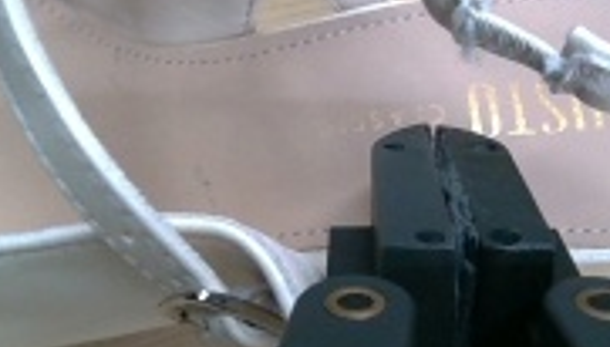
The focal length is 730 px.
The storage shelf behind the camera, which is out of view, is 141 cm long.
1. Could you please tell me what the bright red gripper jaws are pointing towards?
The jaws are black, not red.
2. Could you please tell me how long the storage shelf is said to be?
The storage shelf is said to be 141 cm long.
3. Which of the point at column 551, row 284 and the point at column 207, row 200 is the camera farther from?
the point at column 207, row 200
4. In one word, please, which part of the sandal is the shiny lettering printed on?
Insole
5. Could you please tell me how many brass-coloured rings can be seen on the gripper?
There are two brass-coloured rings on the gripper.
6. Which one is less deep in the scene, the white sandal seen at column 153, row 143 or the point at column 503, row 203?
the point at column 503, row 203
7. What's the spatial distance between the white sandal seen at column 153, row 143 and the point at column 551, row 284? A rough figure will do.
9cm
